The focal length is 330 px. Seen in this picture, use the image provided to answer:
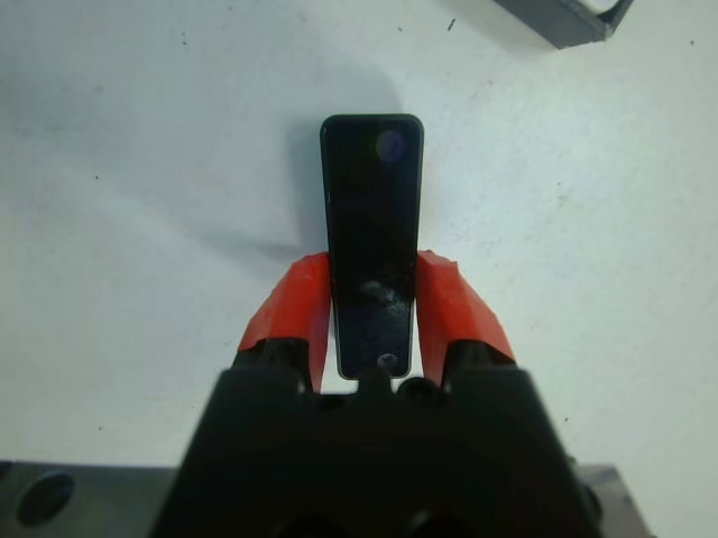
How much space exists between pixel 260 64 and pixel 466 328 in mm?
86

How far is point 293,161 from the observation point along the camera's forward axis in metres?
0.10

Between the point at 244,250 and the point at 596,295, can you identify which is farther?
the point at 596,295

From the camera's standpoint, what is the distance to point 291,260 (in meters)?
0.12

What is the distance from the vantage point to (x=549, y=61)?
0.10m

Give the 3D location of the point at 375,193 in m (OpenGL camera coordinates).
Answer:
(0.002, 0.028, -0.096)

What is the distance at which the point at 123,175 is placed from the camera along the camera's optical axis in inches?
3.80

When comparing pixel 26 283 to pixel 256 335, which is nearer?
pixel 256 335

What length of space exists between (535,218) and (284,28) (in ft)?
0.32

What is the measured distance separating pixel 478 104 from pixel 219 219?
86 mm

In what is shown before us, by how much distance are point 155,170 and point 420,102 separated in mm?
80

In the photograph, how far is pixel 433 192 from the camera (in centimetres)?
11.0

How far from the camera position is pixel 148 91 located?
88 millimetres

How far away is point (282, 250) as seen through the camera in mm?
113

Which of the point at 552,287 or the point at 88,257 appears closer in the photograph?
the point at 88,257

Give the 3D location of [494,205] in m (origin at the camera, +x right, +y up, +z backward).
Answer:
(0.043, 0.029, -0.115)

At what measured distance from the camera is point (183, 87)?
8.8 cm

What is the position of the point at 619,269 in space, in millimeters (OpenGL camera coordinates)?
(101, 8, -134)

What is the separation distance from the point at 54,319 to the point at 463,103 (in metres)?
0.15

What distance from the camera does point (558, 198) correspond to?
0.12m

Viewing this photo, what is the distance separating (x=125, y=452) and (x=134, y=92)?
14.6cm

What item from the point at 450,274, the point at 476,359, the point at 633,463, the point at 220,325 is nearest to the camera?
the point at 476,359

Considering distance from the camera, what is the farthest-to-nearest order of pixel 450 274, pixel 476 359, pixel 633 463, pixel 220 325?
pixel 633 463
pixel 220 325
pixel 450 274
pixel 476 359
